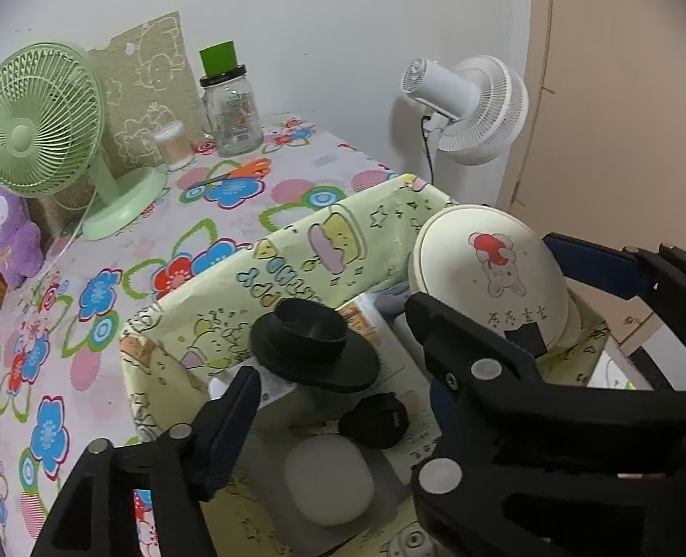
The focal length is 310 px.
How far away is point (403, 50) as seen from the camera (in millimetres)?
576

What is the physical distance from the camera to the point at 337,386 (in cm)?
13.9

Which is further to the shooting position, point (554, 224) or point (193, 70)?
point (554, 224)

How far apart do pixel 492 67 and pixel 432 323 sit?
690mm

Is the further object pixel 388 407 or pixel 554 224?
pixel 554 224

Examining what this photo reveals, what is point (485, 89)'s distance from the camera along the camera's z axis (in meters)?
0.51

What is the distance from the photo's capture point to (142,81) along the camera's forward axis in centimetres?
36.0

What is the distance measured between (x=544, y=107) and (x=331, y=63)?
77.1cm

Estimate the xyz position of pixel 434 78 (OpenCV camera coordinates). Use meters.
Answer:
(0.182, -0.401, 0.491)

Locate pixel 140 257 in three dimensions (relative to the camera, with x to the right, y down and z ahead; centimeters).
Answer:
(-24.3, -2.8, 30.7)

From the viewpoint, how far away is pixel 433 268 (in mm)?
109

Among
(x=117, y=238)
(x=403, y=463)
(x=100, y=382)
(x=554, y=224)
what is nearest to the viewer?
(x=403, y=463)

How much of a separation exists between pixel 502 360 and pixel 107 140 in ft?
2.06

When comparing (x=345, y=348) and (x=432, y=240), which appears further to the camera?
(x=345, y=348)

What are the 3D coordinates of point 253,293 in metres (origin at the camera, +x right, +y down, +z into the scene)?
(-0.048, 0.008, 0.158)

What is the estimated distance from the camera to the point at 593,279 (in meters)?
0.10

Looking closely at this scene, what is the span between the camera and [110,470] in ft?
0.17

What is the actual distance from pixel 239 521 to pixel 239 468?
0.173ft

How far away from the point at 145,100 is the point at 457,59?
0.78 meters

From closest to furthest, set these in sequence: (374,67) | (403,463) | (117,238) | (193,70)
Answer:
(403,463) → (117,238) → (193,70) → (374,67)

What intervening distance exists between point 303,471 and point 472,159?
2.197 ft

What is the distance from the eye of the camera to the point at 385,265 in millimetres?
214

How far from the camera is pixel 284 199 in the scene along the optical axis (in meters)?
0.34
